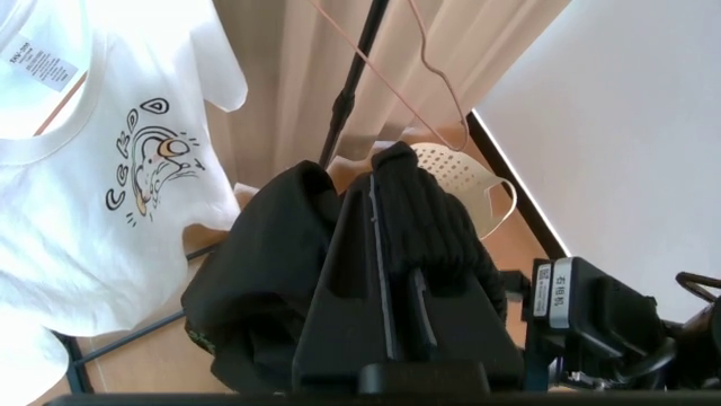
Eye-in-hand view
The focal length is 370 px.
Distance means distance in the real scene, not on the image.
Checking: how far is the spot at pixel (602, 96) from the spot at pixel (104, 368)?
68.4 in
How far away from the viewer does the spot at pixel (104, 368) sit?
41.9 in
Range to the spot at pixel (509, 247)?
60.8 in
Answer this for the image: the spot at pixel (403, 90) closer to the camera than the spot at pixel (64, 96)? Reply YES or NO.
NO
